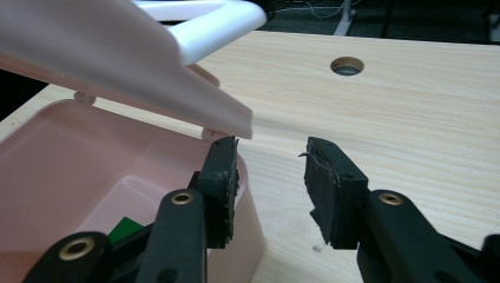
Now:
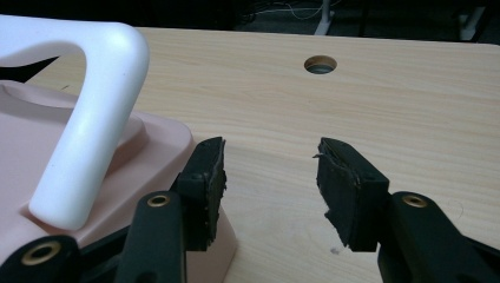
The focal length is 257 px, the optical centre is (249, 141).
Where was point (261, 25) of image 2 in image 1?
[280, 23]
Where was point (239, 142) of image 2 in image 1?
[267, 142]
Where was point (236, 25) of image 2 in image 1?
hidden
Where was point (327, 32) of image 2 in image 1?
[347, 31]
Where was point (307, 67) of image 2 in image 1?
[333, 68]
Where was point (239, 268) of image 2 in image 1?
[267, 266]
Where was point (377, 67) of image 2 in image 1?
[407, 70]
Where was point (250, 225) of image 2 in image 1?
[277, 225]
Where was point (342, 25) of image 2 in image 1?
[363, 24]
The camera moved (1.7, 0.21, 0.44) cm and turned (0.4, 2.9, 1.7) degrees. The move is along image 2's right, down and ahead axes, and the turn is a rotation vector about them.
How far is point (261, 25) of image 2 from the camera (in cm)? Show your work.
In image 1: (280, 23)
Lens distortion: small
With the camera's turn undone = (280, 23) rotated by (-0.4, -2.9, -1.7) degrees = (263, 25)
Shift in x = 263 - 261 = 2 px, too small to triangulate
Depth by eye ≈ 175.1 cm
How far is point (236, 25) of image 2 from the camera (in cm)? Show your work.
In image 1: hidden, so can't triangulate
Depth by eye ≈ 176.7 cm
